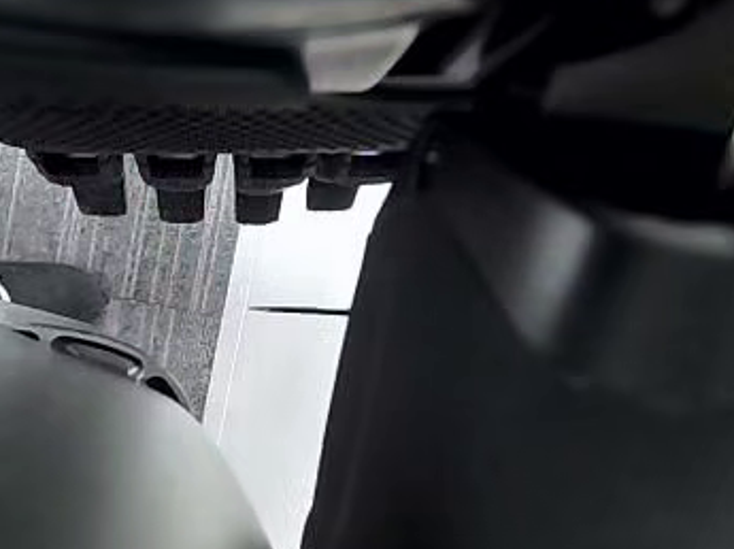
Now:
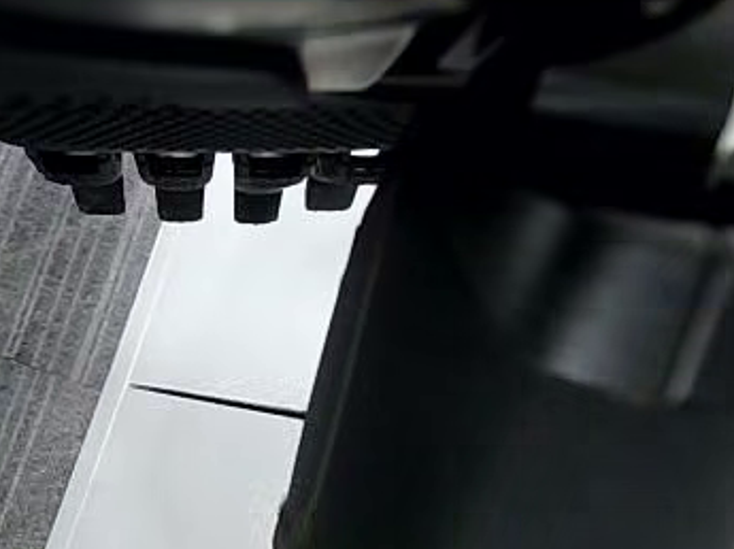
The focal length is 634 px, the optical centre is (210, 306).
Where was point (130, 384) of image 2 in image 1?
[249, 307]
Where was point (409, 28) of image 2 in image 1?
on the gripper
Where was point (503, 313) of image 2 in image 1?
on the gripper
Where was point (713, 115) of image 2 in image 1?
on the gripper
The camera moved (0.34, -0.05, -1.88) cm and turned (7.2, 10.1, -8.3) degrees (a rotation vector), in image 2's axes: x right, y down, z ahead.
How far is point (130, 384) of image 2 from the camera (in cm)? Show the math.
In image 1: (249, 307)
Lens distortion: small
With the camera's turn undone = (249, 307) rotated by (-7.2, -10.1, 8.3) degrees = (131, 385)
Shift in x = 131 - 130 = 1 px, too small to triangulate
Depth ≈ 54.0 cm
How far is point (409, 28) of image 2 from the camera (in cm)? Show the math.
In image 1: it moves with the camera, so can't triangulate
Depth ≈ 5.2 cm
